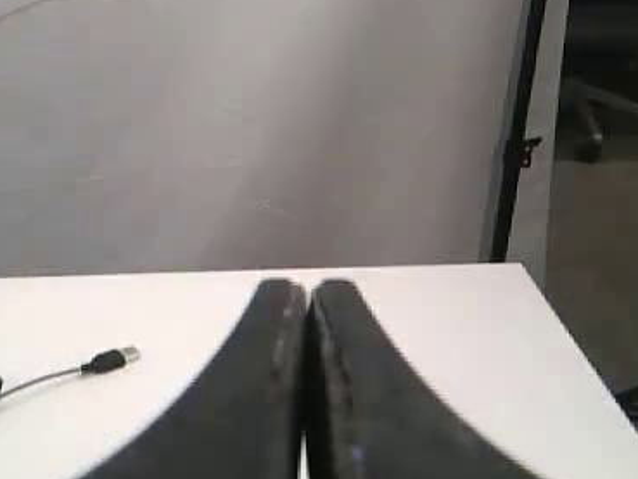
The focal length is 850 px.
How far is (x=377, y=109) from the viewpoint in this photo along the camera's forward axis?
3.761 feet

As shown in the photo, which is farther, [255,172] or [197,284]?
[255,172]

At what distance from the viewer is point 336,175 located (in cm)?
117.9

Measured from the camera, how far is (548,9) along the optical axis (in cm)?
112.7

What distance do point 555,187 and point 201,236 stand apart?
1953 millimetres

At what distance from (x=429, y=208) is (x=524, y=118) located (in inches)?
7.29

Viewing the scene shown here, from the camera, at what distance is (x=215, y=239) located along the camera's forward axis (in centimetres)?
119.1

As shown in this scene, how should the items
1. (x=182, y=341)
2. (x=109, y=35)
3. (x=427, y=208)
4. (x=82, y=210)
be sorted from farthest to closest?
1. (x=427, y=208)
2. (x=82, y=210)
3. (x=109, y=35)
4. (x=182, y=341)

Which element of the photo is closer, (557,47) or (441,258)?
(557,47)

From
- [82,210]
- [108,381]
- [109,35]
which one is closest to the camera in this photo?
[108,381]

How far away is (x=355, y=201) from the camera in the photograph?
1201 mm

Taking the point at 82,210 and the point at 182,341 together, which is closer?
the point at 182,341

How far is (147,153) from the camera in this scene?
1.121 meters

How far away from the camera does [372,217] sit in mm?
1216

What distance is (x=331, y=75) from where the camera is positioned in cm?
111.5

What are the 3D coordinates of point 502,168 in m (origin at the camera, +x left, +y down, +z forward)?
(-0.259, -0.101, 1.207)

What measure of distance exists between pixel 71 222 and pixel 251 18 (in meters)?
0.366

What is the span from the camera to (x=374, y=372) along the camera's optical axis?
3.53 inches

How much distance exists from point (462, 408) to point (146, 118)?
66.1 cm

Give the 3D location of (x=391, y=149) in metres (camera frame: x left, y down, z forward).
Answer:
(-0.101, -0.124, 1.176)

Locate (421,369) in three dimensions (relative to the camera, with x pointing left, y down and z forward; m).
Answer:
(-0.072, 0.091, 0.625)

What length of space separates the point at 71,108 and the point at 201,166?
18.6 cm

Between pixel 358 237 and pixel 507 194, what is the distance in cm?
21.7
